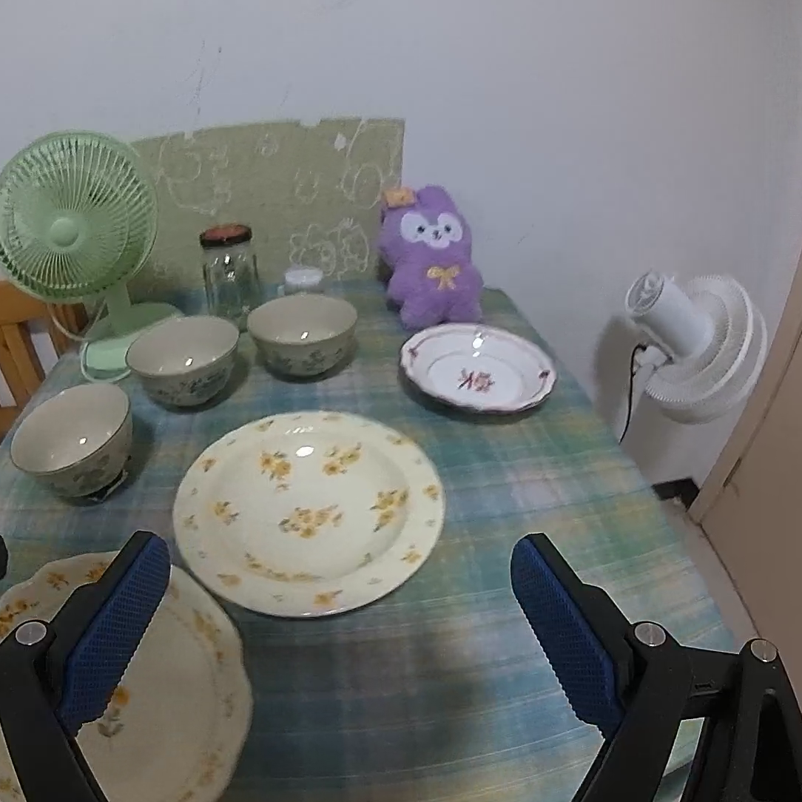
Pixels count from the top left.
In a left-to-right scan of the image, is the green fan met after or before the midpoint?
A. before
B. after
A
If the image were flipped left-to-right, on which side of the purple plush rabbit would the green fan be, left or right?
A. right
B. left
A
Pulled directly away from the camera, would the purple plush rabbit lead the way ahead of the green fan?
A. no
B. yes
B
